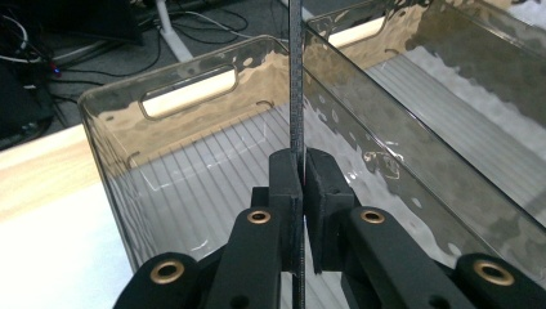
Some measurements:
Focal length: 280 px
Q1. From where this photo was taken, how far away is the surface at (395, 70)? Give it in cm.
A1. 33.1

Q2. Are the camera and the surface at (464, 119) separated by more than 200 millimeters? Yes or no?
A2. yes

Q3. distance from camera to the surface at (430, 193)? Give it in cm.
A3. 15.5

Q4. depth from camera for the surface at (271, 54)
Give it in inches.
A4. 9.6

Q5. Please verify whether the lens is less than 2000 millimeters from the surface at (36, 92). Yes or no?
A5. yes

